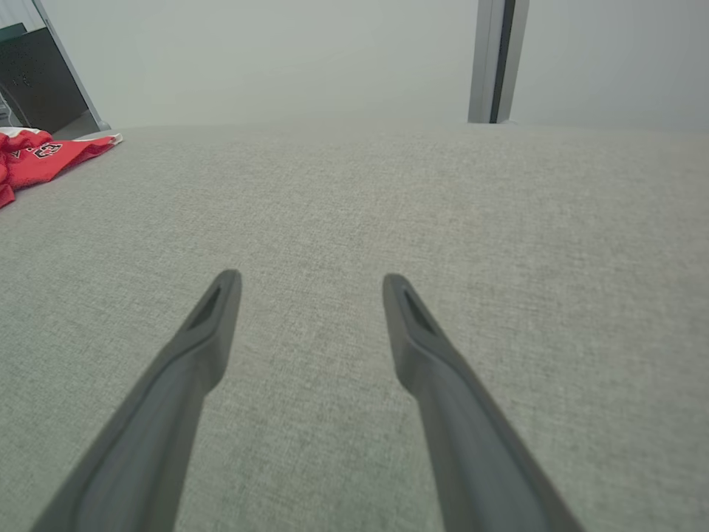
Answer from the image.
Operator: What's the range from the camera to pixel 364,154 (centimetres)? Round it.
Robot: 31 centimetres
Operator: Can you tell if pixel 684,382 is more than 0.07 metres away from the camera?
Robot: Yep
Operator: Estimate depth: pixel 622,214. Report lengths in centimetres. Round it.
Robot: 21 centimetres
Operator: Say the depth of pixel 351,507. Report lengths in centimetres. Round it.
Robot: 12 centimetres
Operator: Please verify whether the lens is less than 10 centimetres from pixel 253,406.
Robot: Nope
